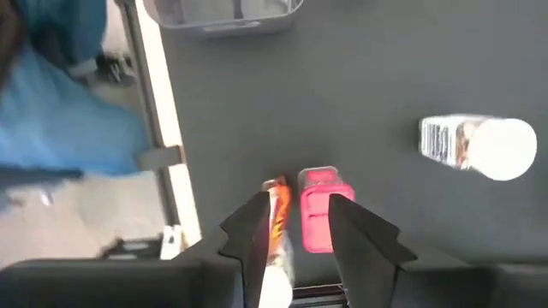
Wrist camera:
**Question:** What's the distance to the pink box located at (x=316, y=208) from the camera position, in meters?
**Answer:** 0.260

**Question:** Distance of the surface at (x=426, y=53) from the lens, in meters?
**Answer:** 0.308

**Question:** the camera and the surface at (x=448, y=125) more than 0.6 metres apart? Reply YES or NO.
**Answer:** NO

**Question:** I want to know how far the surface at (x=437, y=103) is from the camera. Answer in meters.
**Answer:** 0.317

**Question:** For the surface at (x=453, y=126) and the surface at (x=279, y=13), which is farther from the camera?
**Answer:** surface at (x=279, y=13)

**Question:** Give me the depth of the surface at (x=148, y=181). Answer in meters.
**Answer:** 1.112

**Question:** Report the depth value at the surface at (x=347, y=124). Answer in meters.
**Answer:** 0.325

